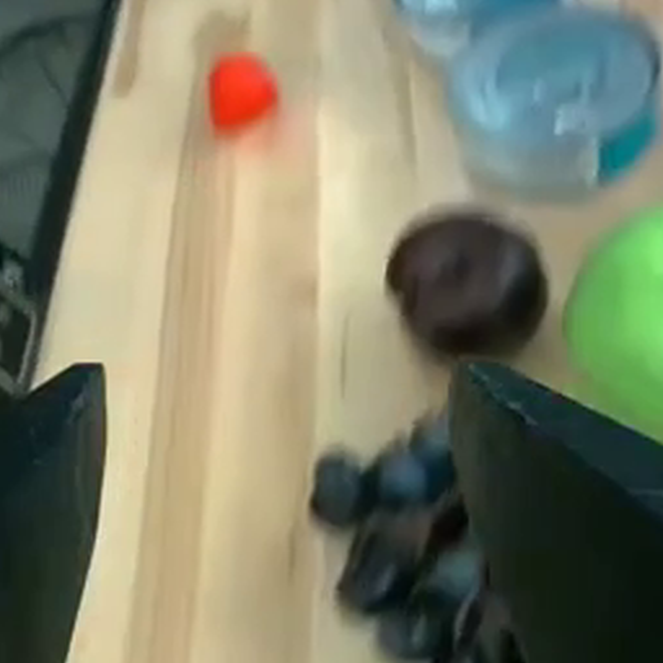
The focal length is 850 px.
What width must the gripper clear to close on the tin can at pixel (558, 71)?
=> Around 7.8 centimetres
